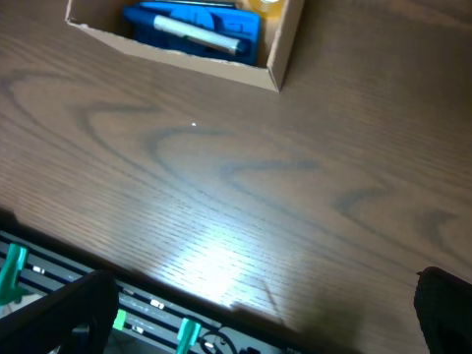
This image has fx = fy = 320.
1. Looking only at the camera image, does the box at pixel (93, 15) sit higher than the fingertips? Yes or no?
yes
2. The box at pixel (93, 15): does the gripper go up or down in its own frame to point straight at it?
up
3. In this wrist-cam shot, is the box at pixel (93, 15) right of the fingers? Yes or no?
no
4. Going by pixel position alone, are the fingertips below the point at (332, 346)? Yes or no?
no
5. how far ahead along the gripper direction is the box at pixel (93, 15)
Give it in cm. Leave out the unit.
26.8
